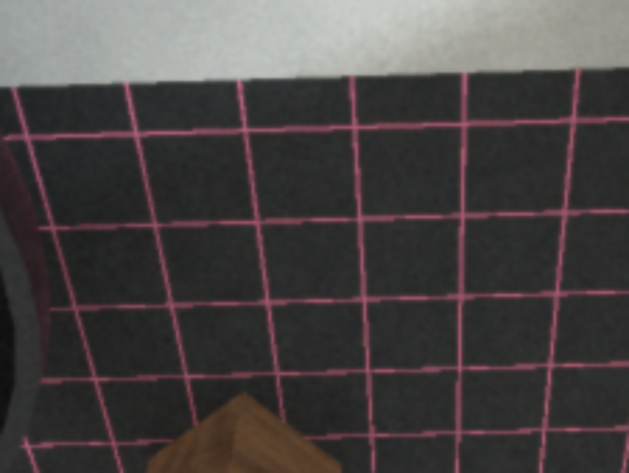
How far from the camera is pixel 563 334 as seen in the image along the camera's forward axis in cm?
15.5

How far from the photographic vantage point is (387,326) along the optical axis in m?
0.156

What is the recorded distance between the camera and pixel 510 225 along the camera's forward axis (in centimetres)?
14.3

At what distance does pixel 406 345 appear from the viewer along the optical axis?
15.9 centimetres

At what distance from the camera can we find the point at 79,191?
14.4cm

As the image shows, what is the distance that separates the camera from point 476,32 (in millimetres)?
125

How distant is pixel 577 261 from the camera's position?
0.479 ft

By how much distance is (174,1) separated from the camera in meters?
0.126

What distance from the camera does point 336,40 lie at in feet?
0.417
